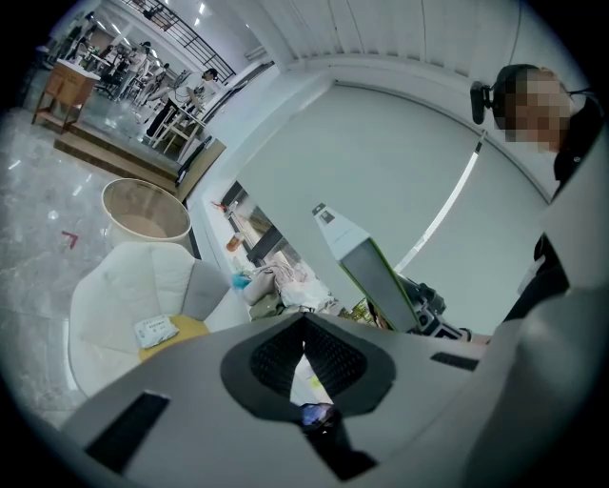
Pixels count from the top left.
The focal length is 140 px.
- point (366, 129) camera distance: 94.8 cm
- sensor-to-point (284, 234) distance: 104.5 cm
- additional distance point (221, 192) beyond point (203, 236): 34.3 cm
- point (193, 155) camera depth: 178.0 cm
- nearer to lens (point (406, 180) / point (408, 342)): Point (408, 342)
